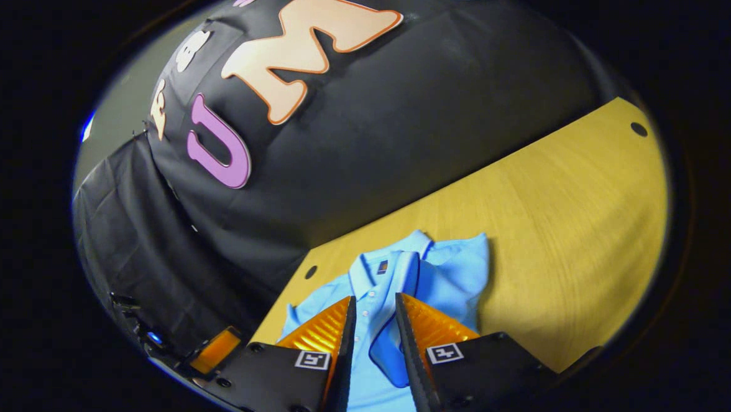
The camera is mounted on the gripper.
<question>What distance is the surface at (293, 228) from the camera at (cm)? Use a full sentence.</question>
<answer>Seen from the camera, the surface at (293, 228) lies at a depth of 55.2 centimetres.</answer>
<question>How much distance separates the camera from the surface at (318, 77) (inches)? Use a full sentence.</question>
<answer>Looking through the camera, the surface at (318, 77) is about 11.4 inches away.</answer>
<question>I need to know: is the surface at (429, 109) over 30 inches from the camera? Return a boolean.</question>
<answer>False</answer>
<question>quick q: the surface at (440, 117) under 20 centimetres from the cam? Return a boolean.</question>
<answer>False</answer>
